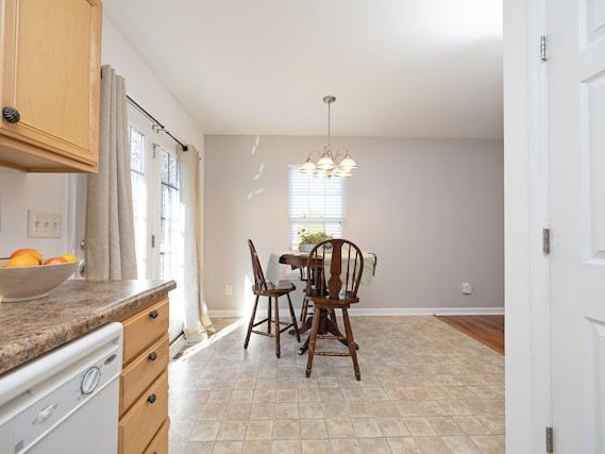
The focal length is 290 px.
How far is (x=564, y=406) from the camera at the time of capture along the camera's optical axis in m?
1.10

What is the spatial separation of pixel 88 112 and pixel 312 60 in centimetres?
174

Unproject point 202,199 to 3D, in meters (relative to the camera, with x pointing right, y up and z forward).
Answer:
(-1.37, 0.38, 3.86)

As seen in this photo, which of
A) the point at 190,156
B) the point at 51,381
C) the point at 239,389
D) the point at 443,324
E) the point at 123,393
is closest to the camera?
the point at 51,381

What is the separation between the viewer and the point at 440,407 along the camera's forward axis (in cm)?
188

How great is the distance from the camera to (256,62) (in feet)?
7.62

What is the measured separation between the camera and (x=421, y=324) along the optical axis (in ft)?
12.0

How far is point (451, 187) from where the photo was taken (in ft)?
13.9

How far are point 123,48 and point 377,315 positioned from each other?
13.0 ft

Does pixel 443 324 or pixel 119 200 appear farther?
pixel 443 324

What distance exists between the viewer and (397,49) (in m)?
2.20

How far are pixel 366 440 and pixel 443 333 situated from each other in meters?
2.17

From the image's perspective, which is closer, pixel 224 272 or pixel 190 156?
pixel 190 156

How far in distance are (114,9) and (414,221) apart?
12.8 ft

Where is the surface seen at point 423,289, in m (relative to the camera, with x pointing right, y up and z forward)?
(1.71, -0.89, 4.15)

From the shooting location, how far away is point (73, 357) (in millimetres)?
599

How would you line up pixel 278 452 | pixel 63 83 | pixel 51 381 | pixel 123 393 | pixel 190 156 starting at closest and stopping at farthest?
1. pixel 51 381
2. pixel 123 393
3. pixel 63 83
4. pixel 278 452
5. pixel 190 156

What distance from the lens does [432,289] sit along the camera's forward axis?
13.7 ft

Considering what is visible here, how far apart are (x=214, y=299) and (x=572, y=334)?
3.59 m

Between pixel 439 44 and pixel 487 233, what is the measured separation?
3028mm

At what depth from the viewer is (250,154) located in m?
3.96

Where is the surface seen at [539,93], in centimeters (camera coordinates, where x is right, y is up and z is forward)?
(93, 53, 117)
